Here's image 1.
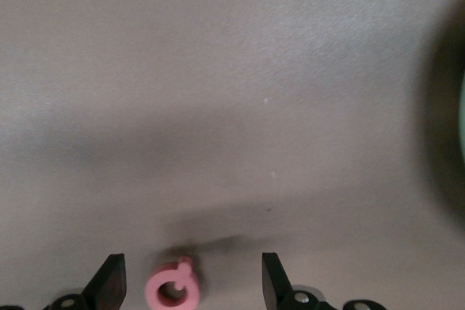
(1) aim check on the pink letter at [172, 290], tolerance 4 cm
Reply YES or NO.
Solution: YES
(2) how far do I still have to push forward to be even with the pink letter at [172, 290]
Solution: Roughly 1.8 cm ahead of the tips.
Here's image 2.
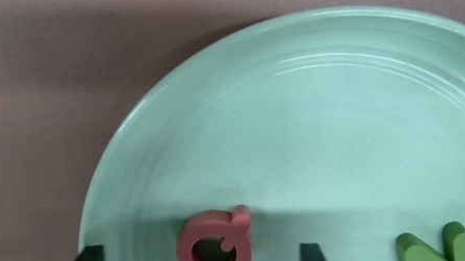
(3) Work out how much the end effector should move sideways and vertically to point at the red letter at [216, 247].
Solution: You'd go 0.6 cm to the right and 0.3 cm up.
